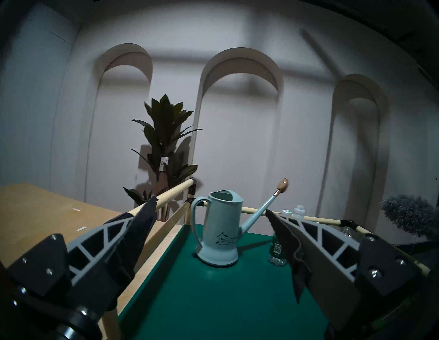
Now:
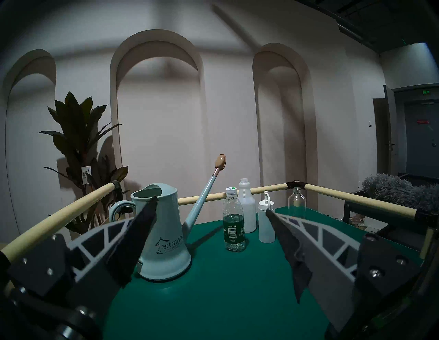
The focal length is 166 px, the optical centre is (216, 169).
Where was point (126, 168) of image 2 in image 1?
[196, 166]
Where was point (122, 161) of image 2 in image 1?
[193, 159]
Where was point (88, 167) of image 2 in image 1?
[167, 158]
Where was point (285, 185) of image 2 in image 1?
[339, 222]
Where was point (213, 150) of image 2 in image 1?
[275, 169]
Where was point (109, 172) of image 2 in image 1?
[181, 166]
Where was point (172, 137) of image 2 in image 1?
[240, 148]
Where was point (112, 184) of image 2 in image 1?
[192, 180]
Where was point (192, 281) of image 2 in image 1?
[235, 274]
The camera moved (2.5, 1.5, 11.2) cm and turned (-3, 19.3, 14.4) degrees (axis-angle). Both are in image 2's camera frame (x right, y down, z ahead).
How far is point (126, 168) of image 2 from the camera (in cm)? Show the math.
Same point in image 1: (196, 166)
Lens distortion: small
Without the rotation = (196, 166) rotated by (3, -19.3, -14.4) degrees = (134, 170)
Shift in x = 134 - 126 = 8 px, too small to triangulate
Estimated depth ≈ 125.5 cm
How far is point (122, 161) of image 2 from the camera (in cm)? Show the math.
Same point in image 1: (193, 159)
Lens distortion: small
Without the rotation = (193, 159) rotated by (3, -19.3, -14.4) degrees = (128, 163)
Shift in x = 128 - 122 = 6 px, too small to triangulate
Estimated depth ≈ 148.9 cm
